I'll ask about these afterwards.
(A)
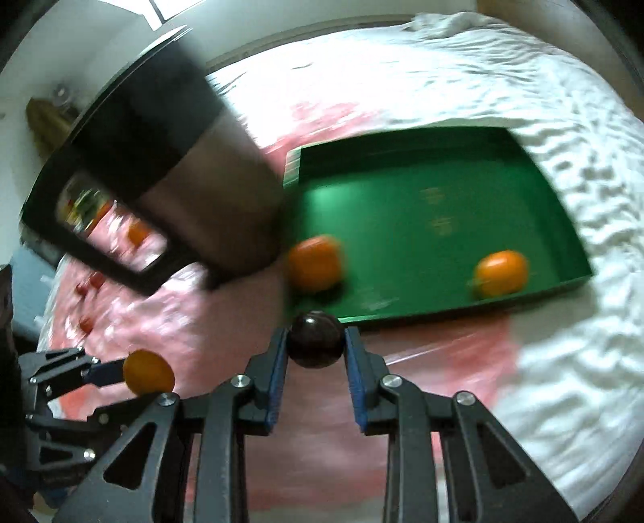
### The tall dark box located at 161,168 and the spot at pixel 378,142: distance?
24.1 centimetres

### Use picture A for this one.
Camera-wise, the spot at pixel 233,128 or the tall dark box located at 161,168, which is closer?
The tall dark box located at 161,168

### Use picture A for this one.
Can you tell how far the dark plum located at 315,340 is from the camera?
10.6 centimetres

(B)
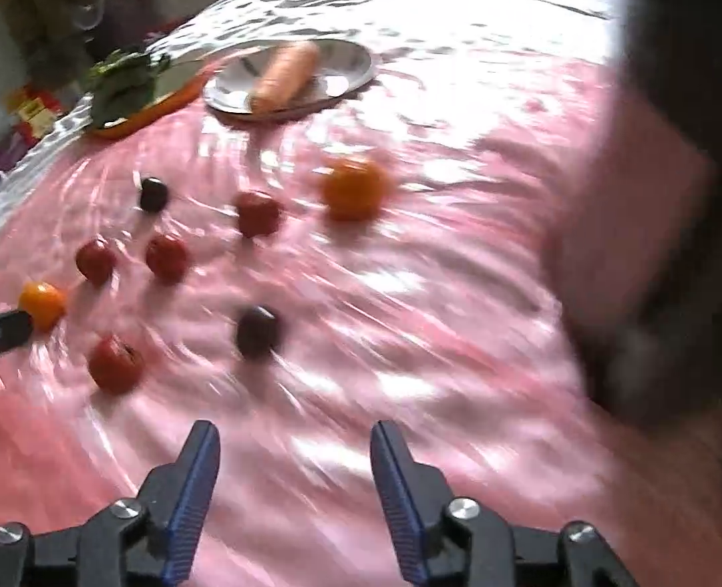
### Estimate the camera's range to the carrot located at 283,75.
35.3 centimetres

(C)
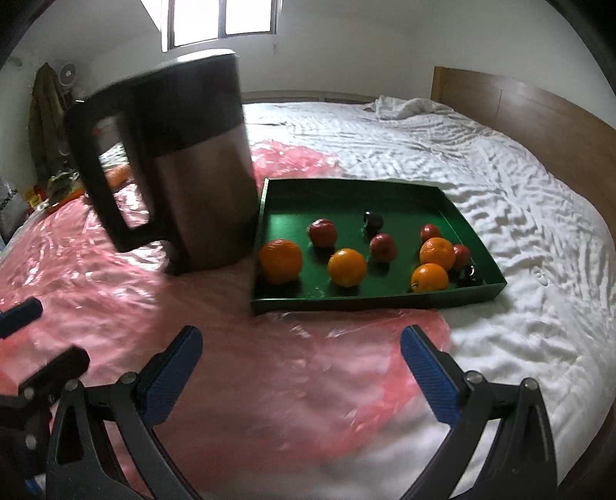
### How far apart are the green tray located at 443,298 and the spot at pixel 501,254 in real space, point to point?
18.4 centimetres

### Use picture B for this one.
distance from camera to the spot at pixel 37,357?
22.6 centimetres

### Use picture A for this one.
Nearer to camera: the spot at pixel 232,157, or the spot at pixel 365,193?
The spot at pixel 232,157

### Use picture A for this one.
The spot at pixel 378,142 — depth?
26.7 centimetres

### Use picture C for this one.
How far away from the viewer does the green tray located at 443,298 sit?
20.7 centimetres

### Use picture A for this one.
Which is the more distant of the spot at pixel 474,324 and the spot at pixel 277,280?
The spot at pixel 277,280

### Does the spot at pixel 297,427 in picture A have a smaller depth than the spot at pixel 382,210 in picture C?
Yep

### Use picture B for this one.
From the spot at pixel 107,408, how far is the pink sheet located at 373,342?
15.6 centimetres

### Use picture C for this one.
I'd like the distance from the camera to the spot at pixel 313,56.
135.2 centimetres

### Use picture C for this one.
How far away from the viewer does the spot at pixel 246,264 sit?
27.1 centimetres

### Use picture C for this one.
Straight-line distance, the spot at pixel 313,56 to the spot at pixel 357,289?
195.8 centimetres

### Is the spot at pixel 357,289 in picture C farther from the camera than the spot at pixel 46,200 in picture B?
Nope

